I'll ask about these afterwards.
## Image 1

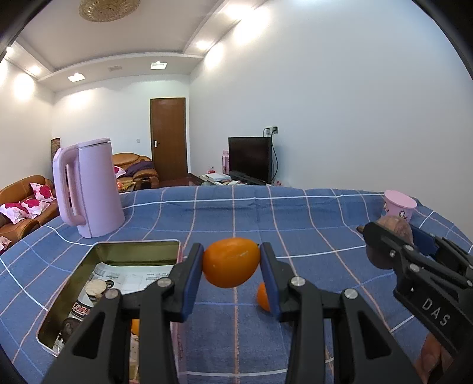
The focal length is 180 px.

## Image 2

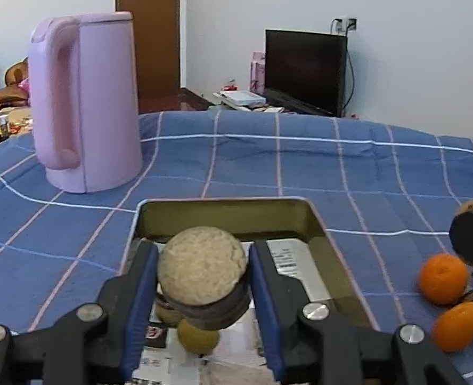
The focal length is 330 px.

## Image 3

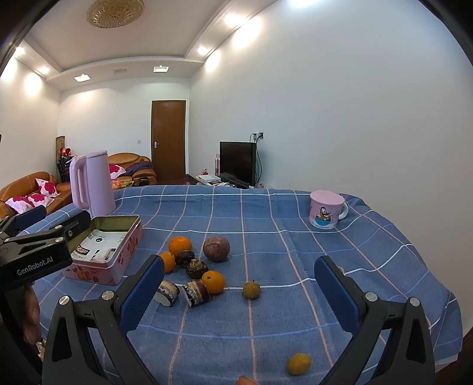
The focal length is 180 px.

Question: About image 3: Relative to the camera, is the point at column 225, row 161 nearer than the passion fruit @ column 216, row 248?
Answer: Nope.

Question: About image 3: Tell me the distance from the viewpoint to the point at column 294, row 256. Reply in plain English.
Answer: The depth is 335 millimeters.

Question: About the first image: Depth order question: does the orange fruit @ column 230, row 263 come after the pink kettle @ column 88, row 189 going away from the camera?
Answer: Nope.

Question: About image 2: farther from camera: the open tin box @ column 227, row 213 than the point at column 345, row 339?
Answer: Yep.

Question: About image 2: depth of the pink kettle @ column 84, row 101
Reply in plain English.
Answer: 320 millimeters or so.

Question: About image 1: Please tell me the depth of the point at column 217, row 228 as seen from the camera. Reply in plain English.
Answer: It's 368 millimeters away.

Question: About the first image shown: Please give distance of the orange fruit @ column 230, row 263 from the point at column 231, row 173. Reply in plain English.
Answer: About 2134 millimeters apart.

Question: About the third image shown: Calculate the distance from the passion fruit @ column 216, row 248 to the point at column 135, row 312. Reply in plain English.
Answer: About 248 millimeters apart.

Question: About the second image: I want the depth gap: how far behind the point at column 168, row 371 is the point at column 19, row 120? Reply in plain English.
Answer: Depth difference is 1522 millimeters.

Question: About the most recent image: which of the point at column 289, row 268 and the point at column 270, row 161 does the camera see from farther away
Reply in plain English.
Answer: Probably the point at column 270, row 161.

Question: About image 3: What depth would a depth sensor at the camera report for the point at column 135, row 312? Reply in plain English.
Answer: Estimated at 64 millimeters.

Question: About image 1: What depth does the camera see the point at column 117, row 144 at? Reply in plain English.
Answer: The point at column 117, row 144 sits about 3303 millimeters away.

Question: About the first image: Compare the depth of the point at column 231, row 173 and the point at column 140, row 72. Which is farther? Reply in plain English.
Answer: The point at column 140, row 72 is more distant.

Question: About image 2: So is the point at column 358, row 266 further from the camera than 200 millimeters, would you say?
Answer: Yep.

